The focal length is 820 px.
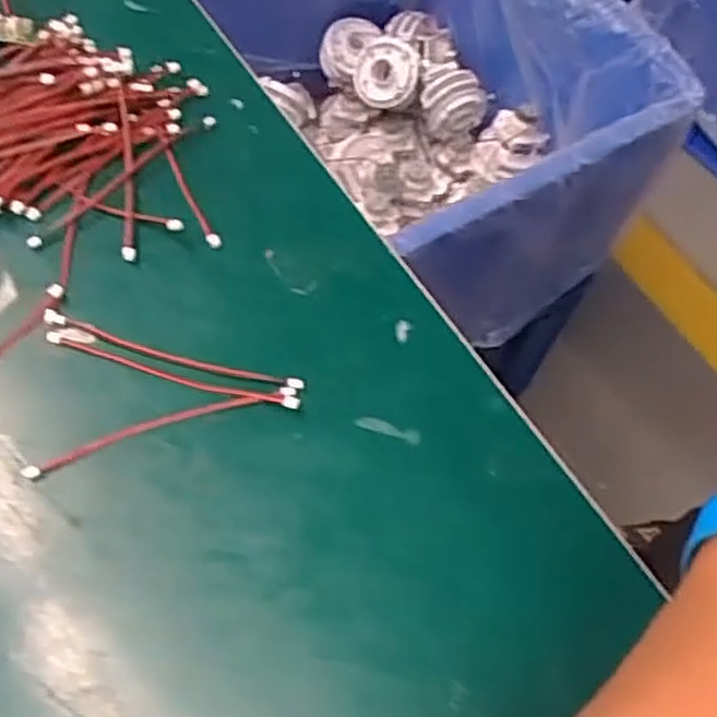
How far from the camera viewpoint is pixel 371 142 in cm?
86.5

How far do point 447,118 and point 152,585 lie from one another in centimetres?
68.3

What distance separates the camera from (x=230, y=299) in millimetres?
356

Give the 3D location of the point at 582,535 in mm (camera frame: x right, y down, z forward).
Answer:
(86, 68, 316)

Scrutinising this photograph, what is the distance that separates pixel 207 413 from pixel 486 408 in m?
0.114

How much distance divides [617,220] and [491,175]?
0.157m

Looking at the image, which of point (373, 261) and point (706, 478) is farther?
point (706, 478)

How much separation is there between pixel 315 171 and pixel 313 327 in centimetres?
8.6

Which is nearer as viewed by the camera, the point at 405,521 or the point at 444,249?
the point at 405,521

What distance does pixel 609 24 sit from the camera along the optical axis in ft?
2.316

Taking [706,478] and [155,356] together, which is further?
[706,478]

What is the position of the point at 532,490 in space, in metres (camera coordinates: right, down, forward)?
(0.068, 0.052, 0.325)

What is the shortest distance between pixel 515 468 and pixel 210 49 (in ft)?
0.869

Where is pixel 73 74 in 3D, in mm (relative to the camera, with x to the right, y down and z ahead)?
(-136, -135, 391)

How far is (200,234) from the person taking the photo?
1.202 feet

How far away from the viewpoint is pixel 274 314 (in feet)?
1.159

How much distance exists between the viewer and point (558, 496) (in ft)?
1.064

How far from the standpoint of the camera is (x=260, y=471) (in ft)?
1.057

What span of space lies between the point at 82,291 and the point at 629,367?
2.820ft

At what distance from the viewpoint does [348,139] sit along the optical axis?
867 millimetres

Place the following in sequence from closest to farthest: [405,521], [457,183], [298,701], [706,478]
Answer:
[298,701]
[405,521]
[457,183]
[706,478]

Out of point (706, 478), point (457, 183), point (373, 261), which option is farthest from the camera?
point (706, 478)

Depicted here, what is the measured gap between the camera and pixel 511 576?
1.012ft
